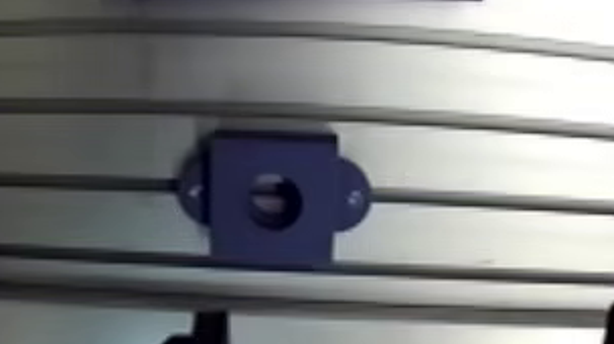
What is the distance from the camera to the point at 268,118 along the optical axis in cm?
47.4

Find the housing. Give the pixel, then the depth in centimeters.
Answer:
(272, 197), 48.7 centimeters

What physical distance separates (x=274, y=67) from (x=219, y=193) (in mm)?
82

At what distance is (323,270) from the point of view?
19.75 inches

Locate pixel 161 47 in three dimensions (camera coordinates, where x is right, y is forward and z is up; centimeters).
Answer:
(-8.8, 46.3, 7.6)

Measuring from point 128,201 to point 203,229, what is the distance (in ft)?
0.169

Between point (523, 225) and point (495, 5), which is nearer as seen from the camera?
point (495, 5)

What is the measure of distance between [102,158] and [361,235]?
0.563ft

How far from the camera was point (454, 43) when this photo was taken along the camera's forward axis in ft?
1.524

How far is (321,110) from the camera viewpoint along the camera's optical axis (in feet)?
1.565

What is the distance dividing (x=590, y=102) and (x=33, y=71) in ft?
1.149

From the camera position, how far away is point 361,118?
0.478m

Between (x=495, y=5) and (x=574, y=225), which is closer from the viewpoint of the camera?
(x=495, y=5)

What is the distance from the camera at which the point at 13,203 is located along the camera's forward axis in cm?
49.1

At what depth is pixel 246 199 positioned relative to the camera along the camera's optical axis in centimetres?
46.4

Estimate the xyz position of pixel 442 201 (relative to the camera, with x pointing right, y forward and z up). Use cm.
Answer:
(8.6, 49.0, -1.8)

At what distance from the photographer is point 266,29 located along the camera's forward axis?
0.464 m
